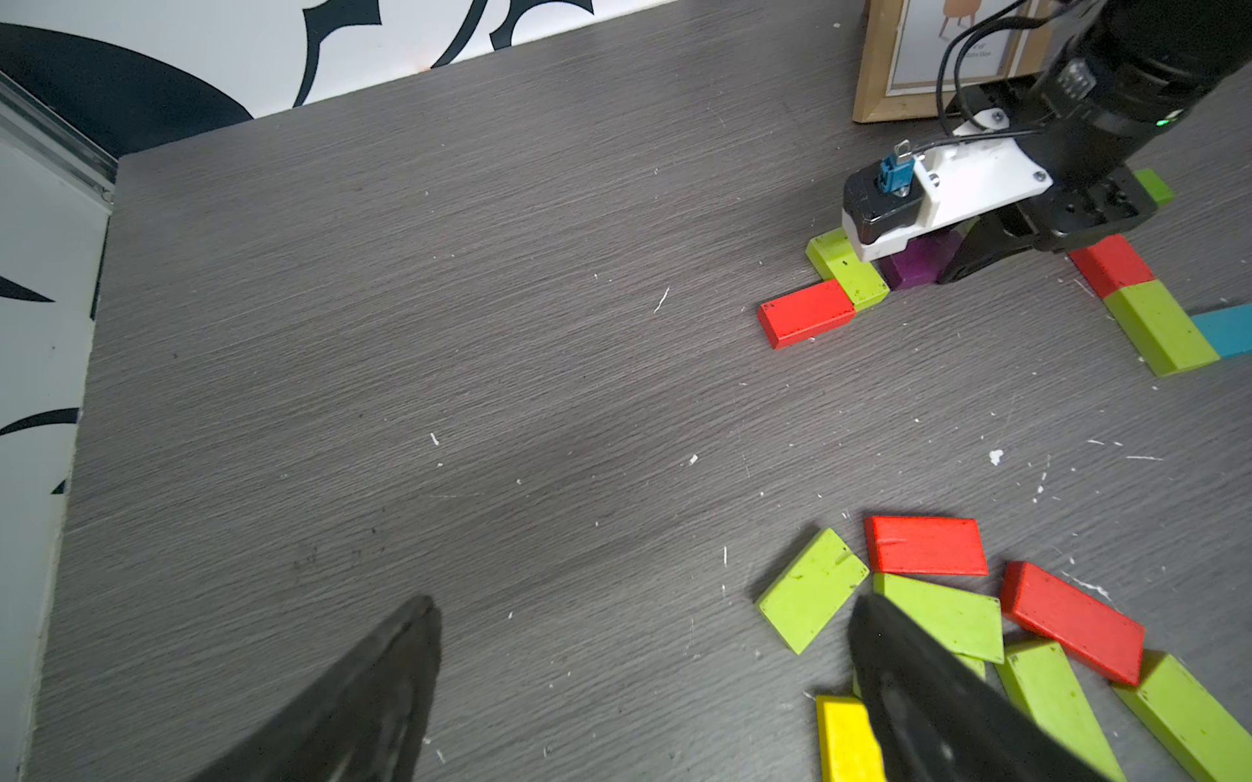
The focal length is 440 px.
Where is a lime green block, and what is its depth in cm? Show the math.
Location: (823, 577)
Edge pixels: (776, 629), (849, 550)
Size in pixels = √((849 − 776)² + (629 − 550)²) = 108 px
Actual size ≈ 5.8 cm
Distance = focal length × actual size / size in pixels = 440 × 5.8 / 108 = 23.6 cm
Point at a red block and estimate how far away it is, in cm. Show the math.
Location: (1058, 612)
Edge pixels: (1061, 644), (1090, 596)
Size in pixels = √((1090 − 1061)² + (644 − 596)²) = 56 px
Actual size ≈ 3.0 cm
Distance = focal length × actual size / size in pixels = 440 × 3.0 / 56 = 23.6 cm
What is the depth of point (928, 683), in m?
0.072
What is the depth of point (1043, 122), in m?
0.226
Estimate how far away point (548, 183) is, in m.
0.387
